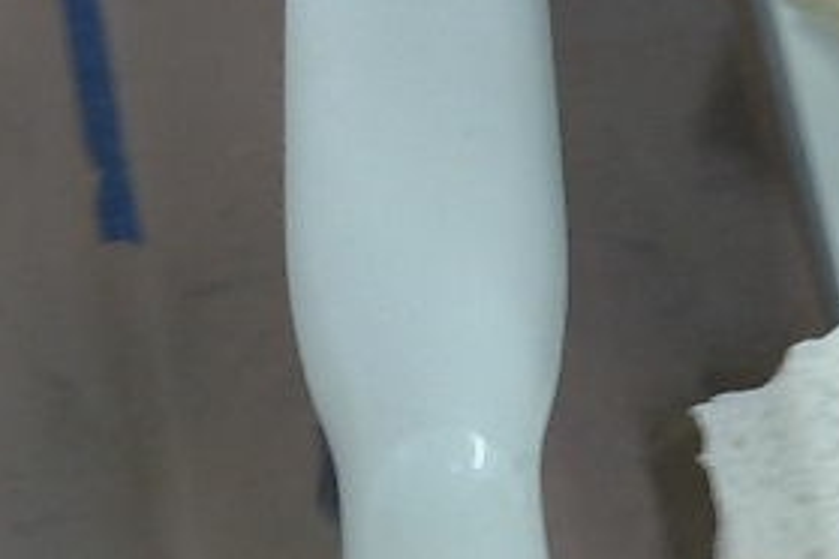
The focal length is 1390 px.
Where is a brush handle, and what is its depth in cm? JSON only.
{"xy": [425, 154], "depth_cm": 14.1}
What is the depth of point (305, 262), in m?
0.14
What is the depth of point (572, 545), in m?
0.35
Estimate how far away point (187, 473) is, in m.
0.35
